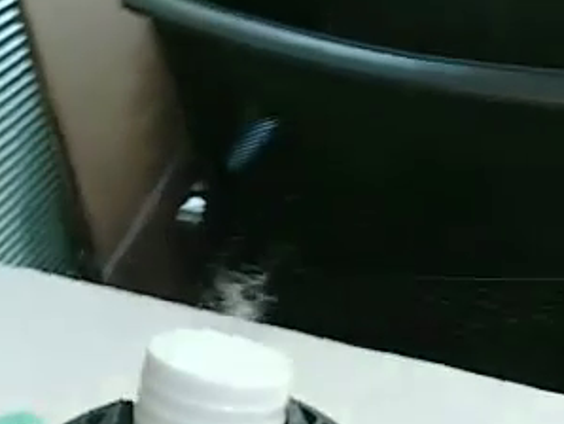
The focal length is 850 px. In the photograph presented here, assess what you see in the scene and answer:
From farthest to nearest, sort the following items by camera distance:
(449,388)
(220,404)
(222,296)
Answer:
1. (222,296)
2. (449,388)
3. (220,404)

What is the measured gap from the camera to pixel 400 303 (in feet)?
2.80

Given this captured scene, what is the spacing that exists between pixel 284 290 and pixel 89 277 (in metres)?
0.62

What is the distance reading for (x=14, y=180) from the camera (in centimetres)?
130.0

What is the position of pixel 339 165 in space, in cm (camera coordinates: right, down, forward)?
(5.0, -4.0, 75.6)

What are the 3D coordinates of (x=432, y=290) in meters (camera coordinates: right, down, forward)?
(0.146, 0.077, 0.840)

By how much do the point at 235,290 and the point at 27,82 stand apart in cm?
61.6

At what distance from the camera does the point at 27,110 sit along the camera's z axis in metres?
1.32

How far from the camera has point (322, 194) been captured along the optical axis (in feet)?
2.65

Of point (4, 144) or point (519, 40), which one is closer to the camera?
point (519, 40)

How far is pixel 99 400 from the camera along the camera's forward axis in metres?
0.55

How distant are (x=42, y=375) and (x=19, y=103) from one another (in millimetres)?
820

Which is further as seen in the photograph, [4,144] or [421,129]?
[4,144]

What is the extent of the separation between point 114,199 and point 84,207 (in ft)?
0.31

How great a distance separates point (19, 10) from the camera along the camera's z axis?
1162 mm

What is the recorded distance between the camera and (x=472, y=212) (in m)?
0.77

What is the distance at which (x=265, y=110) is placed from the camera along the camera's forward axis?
71.6cm

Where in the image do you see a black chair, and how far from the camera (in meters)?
(449,211), 0.776 meters
